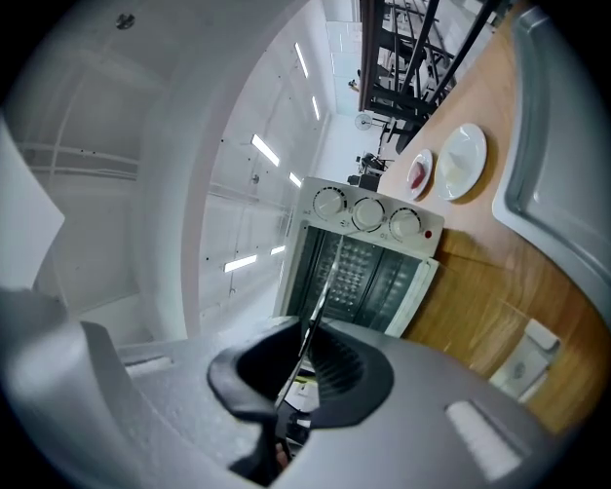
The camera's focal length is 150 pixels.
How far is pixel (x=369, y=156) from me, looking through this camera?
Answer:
2.68 meters
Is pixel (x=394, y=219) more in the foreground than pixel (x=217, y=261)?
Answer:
Yes
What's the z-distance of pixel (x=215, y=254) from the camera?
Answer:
3.02 meters
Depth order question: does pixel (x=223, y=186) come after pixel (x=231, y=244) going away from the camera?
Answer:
No
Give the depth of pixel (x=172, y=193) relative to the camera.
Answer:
1.02 meters
